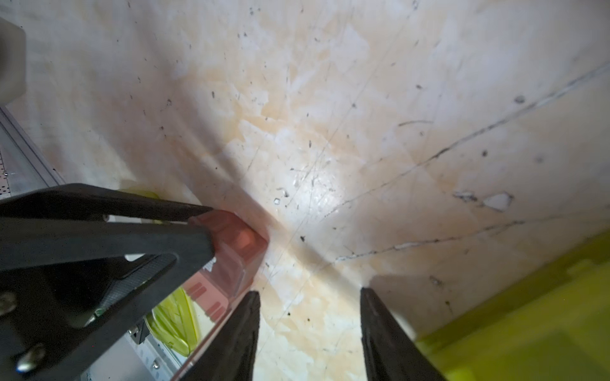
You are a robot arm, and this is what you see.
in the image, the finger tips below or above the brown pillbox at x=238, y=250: below
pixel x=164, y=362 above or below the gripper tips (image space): below
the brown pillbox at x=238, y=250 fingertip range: 0.043 meters
